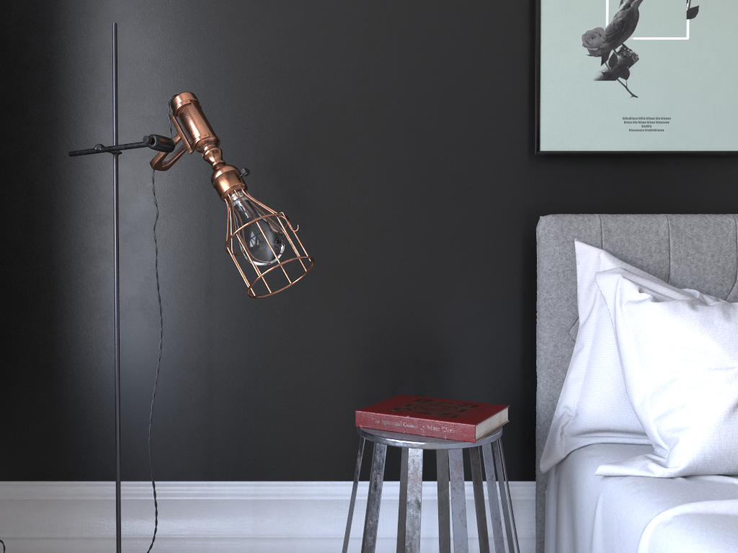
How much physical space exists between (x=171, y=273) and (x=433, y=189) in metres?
1.01

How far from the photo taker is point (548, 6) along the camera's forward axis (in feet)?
7.46

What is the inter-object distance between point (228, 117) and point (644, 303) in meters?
1.55

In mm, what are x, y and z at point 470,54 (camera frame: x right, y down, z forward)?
(371, -856, 2328)

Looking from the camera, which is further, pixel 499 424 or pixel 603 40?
pixel 603 40

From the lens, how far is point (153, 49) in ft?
7.63

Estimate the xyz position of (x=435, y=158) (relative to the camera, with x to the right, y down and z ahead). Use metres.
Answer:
(0.24, -0.48, 2.33)

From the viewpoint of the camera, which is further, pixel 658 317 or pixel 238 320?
pixel 238 320

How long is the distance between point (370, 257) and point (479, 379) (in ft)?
1.97

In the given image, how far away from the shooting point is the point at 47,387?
2.35 m

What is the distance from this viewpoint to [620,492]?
1.57 meters

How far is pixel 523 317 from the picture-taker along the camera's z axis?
2346 millimetres

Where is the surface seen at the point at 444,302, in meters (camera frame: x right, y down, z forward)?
(0.28, 0.05, 2.34)

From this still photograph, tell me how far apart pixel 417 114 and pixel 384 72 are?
0.20m

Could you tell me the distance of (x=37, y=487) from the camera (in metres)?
2.35

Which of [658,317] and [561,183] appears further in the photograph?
[561,183]

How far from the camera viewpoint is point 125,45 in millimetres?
2326

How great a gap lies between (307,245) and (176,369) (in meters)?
0.67

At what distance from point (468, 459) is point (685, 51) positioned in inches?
65.4

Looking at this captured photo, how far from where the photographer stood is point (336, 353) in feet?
7.70

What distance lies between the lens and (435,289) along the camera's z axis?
7.69ft
